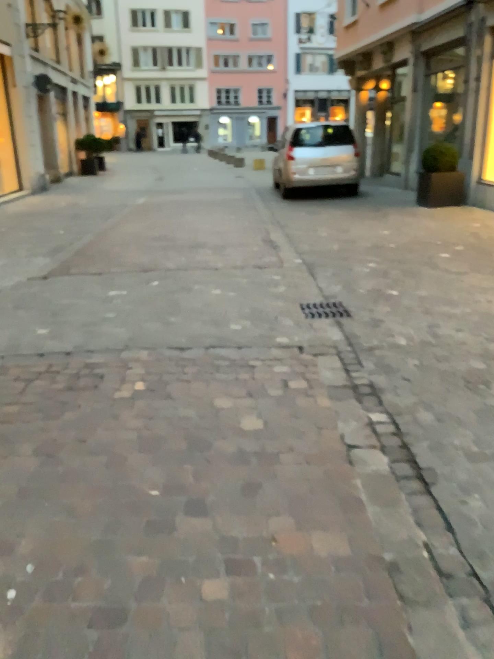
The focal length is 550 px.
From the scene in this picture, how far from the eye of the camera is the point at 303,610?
1.60 metres

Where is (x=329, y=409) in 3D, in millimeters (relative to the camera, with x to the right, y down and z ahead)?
(422, 441, 2795)

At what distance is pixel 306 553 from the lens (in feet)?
5.99

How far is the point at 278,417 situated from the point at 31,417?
1.24m

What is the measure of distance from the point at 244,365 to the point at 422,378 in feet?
3.36

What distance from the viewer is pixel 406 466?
7.50ft

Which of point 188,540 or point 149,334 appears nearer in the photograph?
point 188,540

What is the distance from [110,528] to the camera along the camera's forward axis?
77.3 inches

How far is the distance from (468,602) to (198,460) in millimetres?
1156

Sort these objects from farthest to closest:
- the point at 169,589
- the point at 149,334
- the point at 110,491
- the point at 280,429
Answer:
1. the point at 149,334
2. the point at 280,429
3. the point at 110,491
4. the point at 169,589

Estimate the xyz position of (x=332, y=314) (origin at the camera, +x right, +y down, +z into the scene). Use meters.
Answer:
(0.66, -0.06, 4.26)

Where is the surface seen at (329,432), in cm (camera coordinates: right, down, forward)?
(39, 51, 258)

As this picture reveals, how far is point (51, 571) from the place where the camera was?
1.77 meters

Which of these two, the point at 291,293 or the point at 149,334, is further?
the point at 291,293

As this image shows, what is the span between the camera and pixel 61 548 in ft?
6.13

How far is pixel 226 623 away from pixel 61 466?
3.59 feet

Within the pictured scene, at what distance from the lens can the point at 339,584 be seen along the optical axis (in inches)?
66.8

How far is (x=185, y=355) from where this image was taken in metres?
3.50

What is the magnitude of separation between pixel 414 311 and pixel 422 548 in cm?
262

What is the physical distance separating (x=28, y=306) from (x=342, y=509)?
11.8 feet

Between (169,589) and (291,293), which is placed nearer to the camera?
(169,589)

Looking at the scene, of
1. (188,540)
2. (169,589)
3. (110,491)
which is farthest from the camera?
(110,491)

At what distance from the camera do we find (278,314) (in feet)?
14.1
